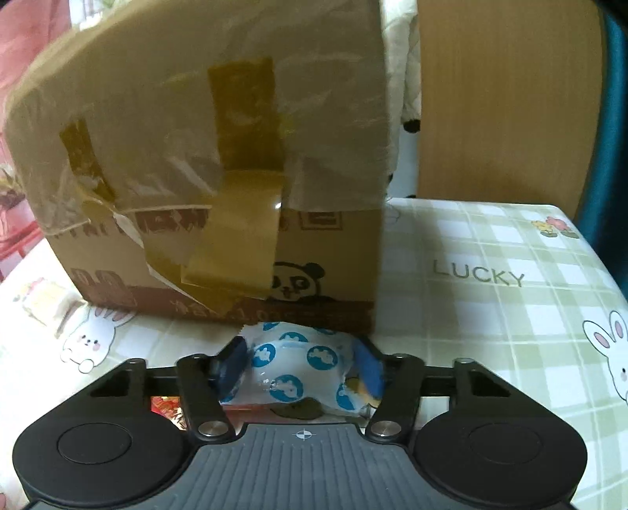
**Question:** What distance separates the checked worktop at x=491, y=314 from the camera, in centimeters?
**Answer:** 19.4 centimeters.

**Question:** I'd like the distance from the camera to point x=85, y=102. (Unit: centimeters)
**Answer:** 10.6 centimeters.

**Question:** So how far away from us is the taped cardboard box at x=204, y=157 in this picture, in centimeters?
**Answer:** 12.5 centimeters.

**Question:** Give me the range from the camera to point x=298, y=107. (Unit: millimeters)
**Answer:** 105 millimeters.

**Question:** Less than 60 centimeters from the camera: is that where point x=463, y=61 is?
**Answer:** Yes.

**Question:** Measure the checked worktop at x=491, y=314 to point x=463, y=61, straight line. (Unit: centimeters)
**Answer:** 40.6 centimeters.

